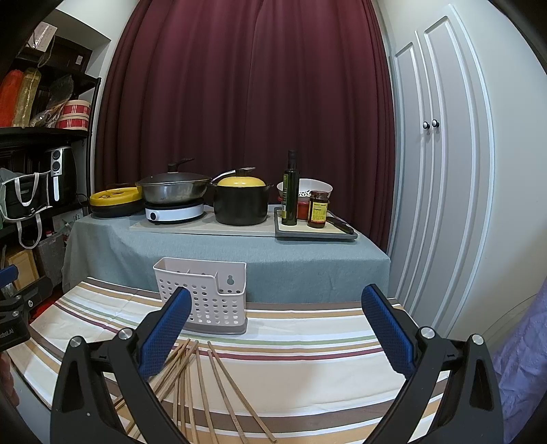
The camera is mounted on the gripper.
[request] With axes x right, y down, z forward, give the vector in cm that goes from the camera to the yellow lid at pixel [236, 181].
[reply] (-14.5, -17.9, 73.6)
